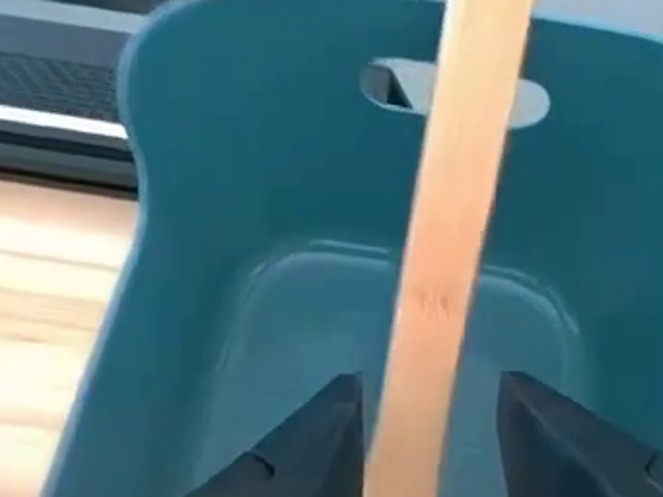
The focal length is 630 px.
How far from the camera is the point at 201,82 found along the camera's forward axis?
0.195m

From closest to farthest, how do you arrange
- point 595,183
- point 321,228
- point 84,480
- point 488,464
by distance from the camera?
point 84,480
point 595,183
point 488,464
point 321,228

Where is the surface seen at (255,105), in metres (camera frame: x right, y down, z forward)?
(-0.024, -0.046, 0.209)

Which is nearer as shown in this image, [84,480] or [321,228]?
[84,480]

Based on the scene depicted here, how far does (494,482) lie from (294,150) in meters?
0.142

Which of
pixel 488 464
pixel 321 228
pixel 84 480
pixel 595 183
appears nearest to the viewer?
pixel 84 480

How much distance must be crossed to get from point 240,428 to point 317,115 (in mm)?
118

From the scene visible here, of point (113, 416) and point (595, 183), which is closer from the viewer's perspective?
point (113, 416)

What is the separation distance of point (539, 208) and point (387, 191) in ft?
0.185

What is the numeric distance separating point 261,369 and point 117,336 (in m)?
0.078

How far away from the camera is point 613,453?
7.0 cm

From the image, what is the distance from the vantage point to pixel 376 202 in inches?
9.66

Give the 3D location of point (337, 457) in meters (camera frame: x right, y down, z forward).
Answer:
(0.001, 0.024, 0.072)

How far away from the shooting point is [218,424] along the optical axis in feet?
0.779

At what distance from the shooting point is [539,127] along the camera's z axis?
0.203 metres

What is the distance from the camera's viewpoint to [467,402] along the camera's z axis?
24.1cm

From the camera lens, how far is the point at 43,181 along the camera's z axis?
0.291 meters

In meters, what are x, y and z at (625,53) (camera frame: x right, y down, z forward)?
(0.084, -0.056, 0.178)

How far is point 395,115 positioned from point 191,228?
0.079 meters

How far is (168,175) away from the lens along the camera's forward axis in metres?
0.200

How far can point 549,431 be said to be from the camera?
7.9 cm

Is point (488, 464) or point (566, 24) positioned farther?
point (488, 464)

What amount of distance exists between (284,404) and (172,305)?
0.197 feet
